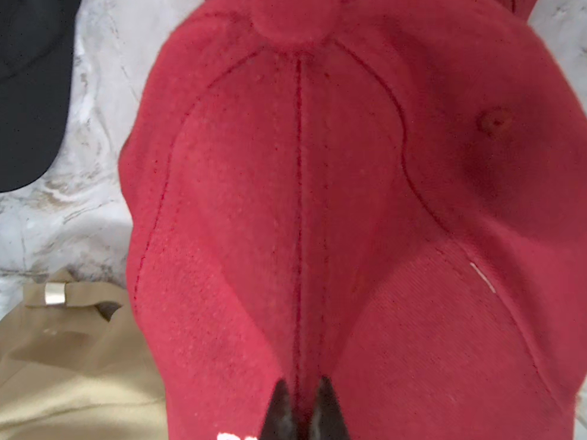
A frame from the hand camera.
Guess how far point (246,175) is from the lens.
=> Approximately 91 mm.
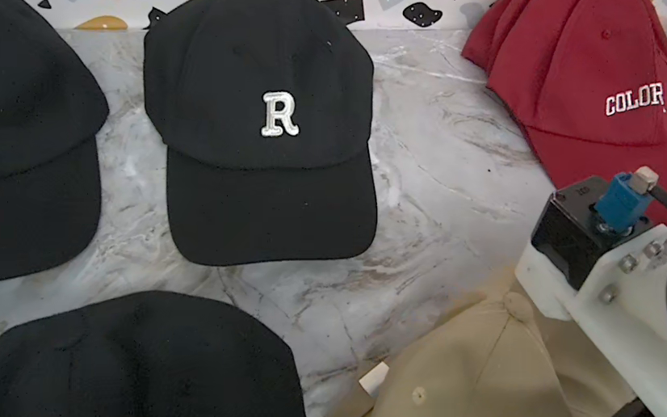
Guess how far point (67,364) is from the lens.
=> Approximately 234 mm.
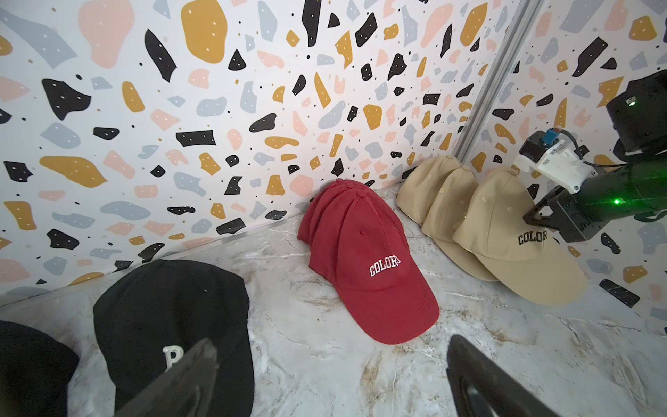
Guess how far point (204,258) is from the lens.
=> Approximately 449 mm.
